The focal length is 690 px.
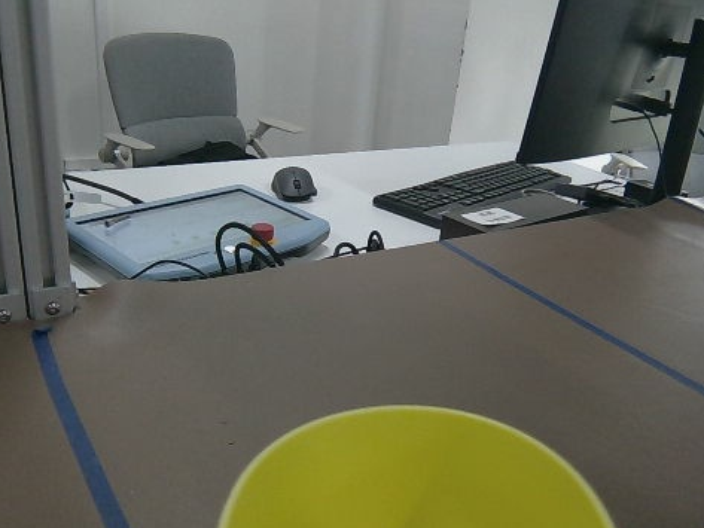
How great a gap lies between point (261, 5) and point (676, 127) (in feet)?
6.221

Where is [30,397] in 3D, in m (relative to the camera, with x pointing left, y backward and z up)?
(0.196, -0.421, -0.082)

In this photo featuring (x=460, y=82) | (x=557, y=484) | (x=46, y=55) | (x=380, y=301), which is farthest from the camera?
(x=460, y=82)

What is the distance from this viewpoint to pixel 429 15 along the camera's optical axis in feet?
7.589

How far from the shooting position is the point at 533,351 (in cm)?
52.5

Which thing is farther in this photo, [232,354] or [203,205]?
[203,205]

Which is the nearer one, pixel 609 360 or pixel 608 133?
pixel 609 360

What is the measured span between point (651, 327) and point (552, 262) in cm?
14.0

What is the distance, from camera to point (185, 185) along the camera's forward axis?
3.773 ft

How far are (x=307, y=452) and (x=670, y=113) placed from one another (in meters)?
1.072

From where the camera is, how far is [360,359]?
1.626ft

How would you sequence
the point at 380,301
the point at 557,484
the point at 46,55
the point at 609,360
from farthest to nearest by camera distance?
the point at 380,301 → the point at 609,360 → the point at 46,55 → the point at 557,484

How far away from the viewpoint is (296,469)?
142mm

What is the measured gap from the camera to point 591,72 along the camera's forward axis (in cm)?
91.8

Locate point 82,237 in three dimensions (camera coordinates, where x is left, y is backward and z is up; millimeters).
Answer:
(329, -849, 33)

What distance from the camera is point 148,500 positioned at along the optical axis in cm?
35.1

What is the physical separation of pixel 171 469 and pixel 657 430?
0.999ft

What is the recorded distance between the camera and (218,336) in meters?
0.508

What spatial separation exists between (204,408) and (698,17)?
3.236 feet

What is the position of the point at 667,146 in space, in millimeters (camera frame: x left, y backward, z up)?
(-468, -1028, 174)

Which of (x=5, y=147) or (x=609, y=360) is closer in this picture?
(x=5, y=147)

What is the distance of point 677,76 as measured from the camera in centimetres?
108.5

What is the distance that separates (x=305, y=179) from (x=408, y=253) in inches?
19.94
